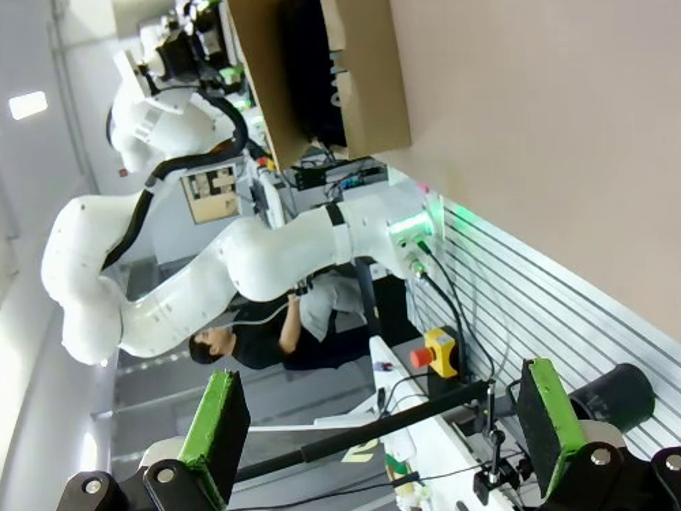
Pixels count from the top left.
Which is closer: pixel (255, 63), pixel (127, 434)? Pixel (255, 63)
does pixel (153, 312) sit closer to the lens than the box at (365, 52) does No
Would you say pixel (515, 507) or pixel (0, 500) is farther from the camera? Pixel (0, 500)
What is the range offset of pixel (67, 12) behind pixel (175, 327)? Approx. 367.2 centimeters
